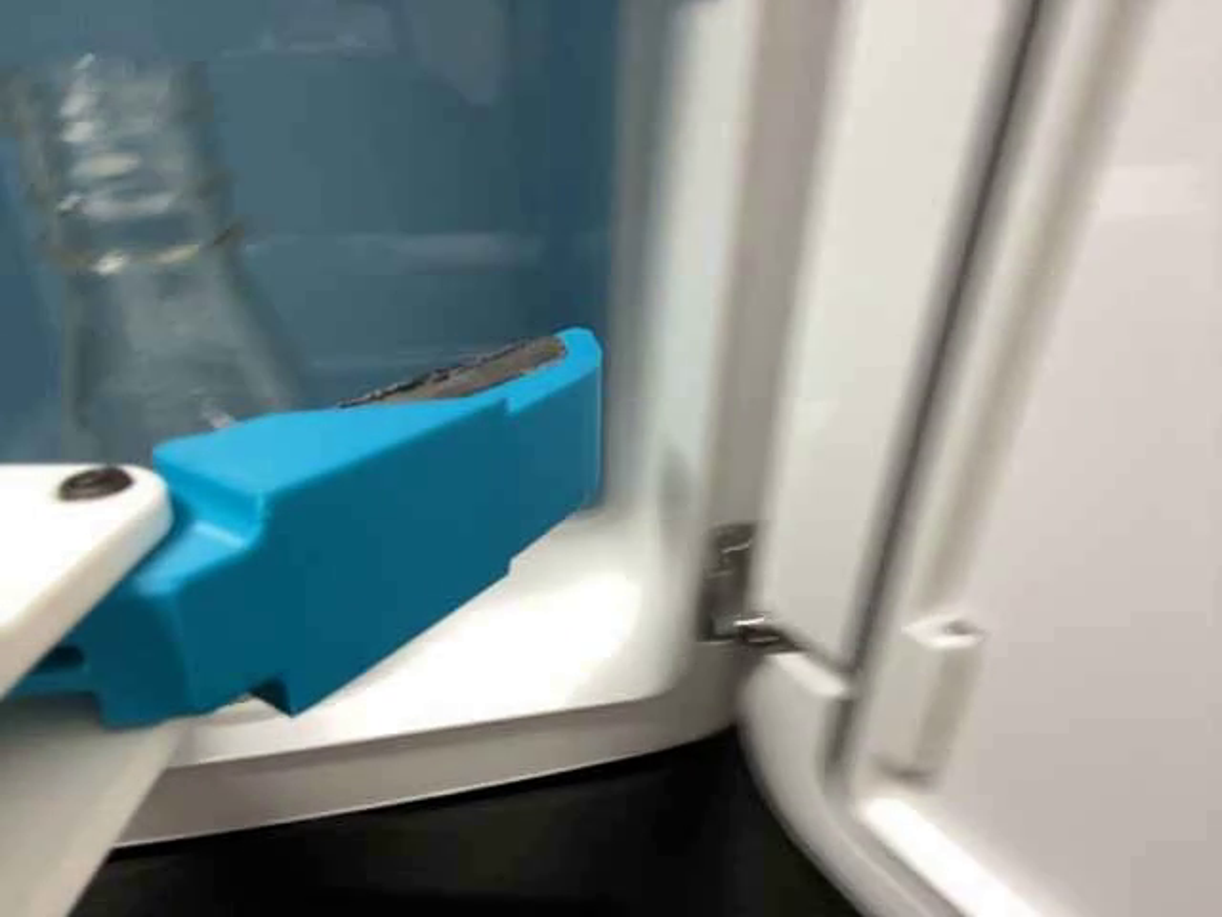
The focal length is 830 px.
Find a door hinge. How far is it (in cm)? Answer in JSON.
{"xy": [728, 619], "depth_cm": 18.1}
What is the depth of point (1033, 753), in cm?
13.3
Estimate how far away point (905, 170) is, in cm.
11.5
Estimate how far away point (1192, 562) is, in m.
0.106
